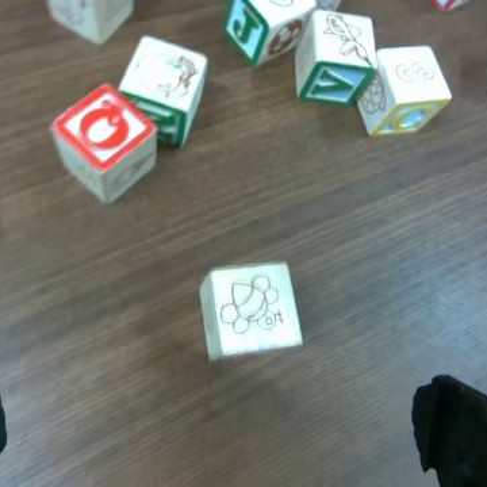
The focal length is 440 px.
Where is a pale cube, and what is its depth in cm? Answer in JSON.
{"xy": [165, 73], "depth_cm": 18.4}
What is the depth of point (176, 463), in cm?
16.6
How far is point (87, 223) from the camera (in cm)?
19.2
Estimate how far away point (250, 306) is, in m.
0.160
